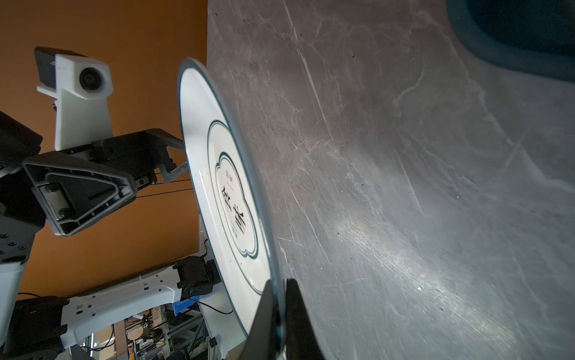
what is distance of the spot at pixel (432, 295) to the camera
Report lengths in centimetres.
19.4
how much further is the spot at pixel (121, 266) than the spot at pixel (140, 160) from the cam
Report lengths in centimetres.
47.4
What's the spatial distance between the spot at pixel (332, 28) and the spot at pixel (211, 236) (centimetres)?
27.2
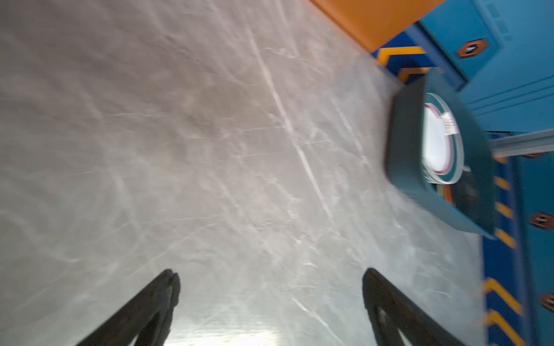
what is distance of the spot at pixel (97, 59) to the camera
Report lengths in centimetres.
18.3
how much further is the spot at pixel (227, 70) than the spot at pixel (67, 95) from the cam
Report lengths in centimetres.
7.6
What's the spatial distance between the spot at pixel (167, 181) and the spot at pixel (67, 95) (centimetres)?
10.7
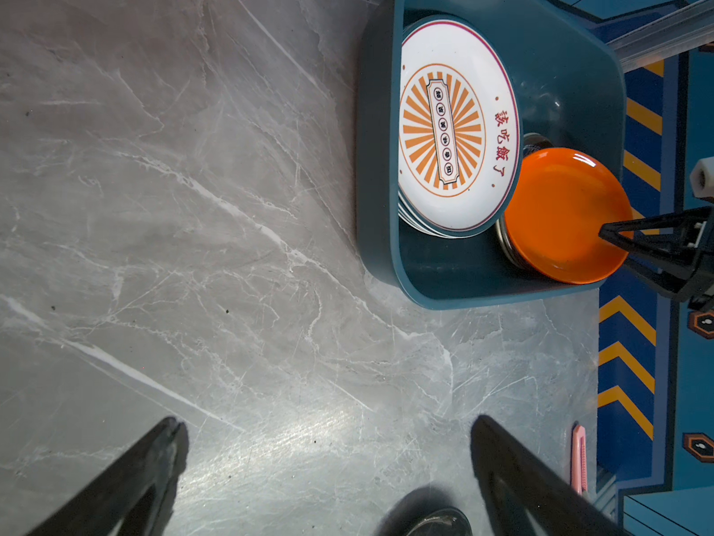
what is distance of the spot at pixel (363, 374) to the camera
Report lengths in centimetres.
29.2
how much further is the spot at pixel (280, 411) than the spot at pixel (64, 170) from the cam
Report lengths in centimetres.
8.7
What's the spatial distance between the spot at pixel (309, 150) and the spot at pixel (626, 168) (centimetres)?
60.7
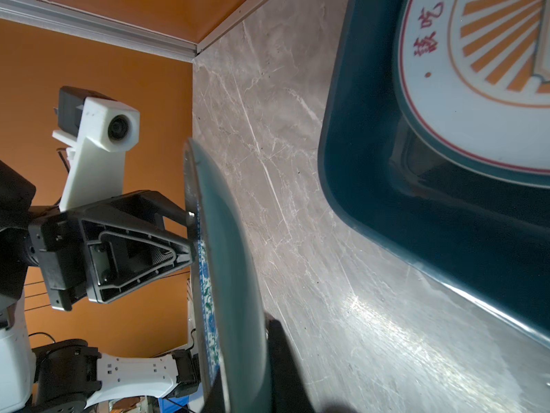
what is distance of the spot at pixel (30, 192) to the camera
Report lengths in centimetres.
18.6
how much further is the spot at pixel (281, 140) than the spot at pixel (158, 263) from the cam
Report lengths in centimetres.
18.7
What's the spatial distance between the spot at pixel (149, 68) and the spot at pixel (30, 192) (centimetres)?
56.8
